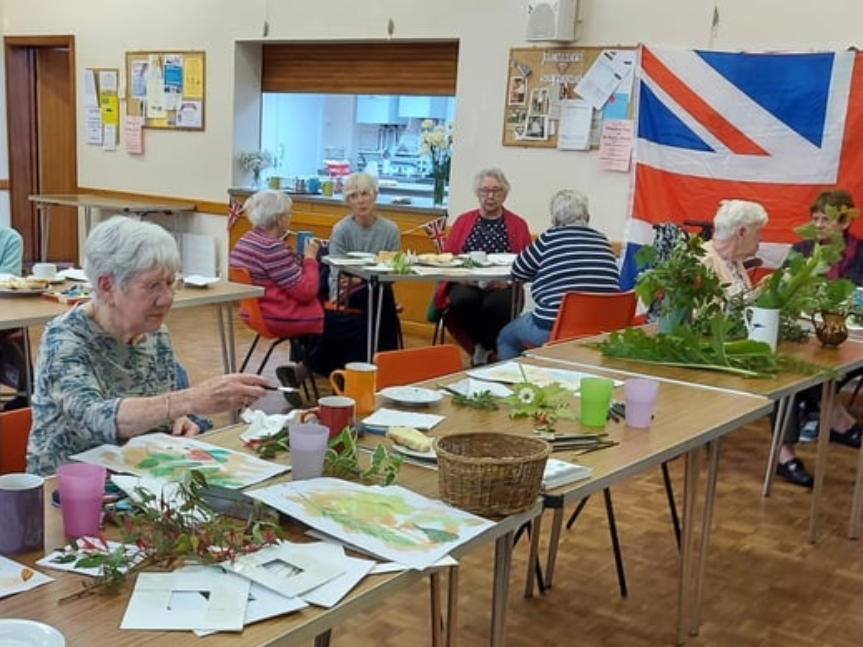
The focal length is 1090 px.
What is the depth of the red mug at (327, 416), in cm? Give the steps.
Edge pixels: (301, 417), (355, 417)
Actual size ≈ 10.7 cm
Apparent size = 355 - 301 = 54 px
Depth = focal length * actual size / apparent size = 1090 * 10.7 / 54 = 216.0 cm
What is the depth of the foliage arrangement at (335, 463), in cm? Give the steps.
Edge pixels: (249, 442), (398, 473)
Actual size ≈ 28.7 cm
Apparent size = sqrt((398 - 249)^2 + (473 - 442)^2) = 152 px
Depth = focal length * actual size / apparent size = 1090 * 28.7 / 152 = 205.8 cm
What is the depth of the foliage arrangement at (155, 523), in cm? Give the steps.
Edge pixels: (72, 570), (262, 508)
Actual size ≈ 30.6 cm
Apparent size = sqrt((262 - 72)^2 + (570 - 508)^2) = 200 px
Depth = focal length * actual size / apparent size = 1090 * 30.6 / 200 = 166.8 cm
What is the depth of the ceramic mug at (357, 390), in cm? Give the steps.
Edge pixels: (357, 362), (357, 420)
Actual size ≈ 13.4 cm
Apparent size = 420 - 362 = 58 px
Depth = focal length * actual size / apparent size = 1090 * 13.4 / 58 = 251.8 cm
